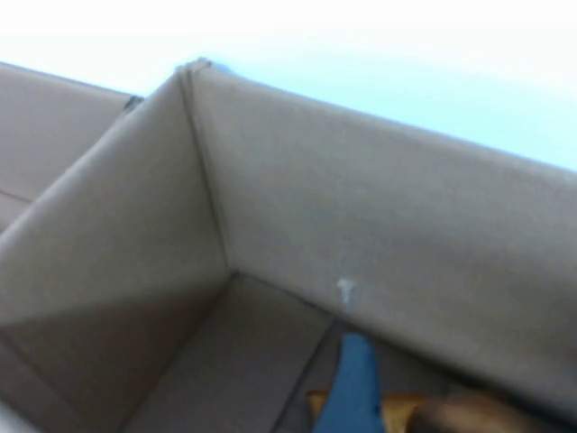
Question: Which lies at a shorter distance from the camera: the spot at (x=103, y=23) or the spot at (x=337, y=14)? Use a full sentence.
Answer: In this photo, of the spot at (x=103, y=23) and the spot at (x=337, y=14), the one closer to the camera is the spot at (x=337, y=14).

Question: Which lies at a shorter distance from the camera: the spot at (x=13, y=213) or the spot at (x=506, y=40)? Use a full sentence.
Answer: In this photo, of the spot at (x=13, y=213) and the spot at (x=506, y=40), the one closer to the camera is the spot at (x=506, y=40).

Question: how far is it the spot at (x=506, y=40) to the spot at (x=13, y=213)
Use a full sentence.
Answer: The estimated distance from the spot at (x=13, y=213) to the spot at (x=506, y=40) is 14.7 inches.

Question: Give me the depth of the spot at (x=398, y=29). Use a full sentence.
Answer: The estimated depth of the spot at (x=398, y=29) from the camera is 8.7 inches.

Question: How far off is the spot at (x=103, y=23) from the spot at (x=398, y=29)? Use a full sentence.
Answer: Between the spot at (x=398, y=29) and the spot at (x=103, y=23), the distance is 6.1 inches.

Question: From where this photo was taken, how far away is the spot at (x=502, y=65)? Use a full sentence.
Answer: The picture puts the spot at (x=502, y=65) at a depth of 8.6 inches.

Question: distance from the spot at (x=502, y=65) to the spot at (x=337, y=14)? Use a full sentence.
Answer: The spot at (x=337, y=14) lies at a distance from the spot at (x=502, y=65) of about 2.7 inches.

